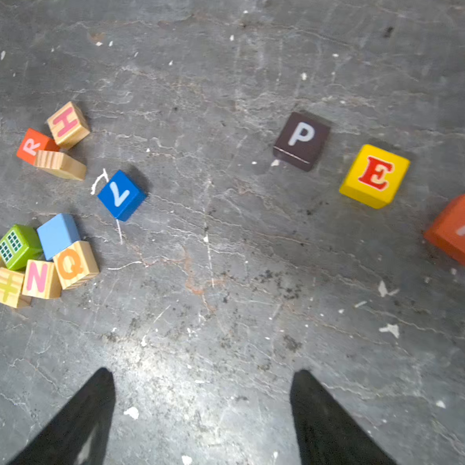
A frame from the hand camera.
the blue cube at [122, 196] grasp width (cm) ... 3.1
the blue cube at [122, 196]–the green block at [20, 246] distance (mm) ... 104
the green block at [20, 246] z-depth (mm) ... 234
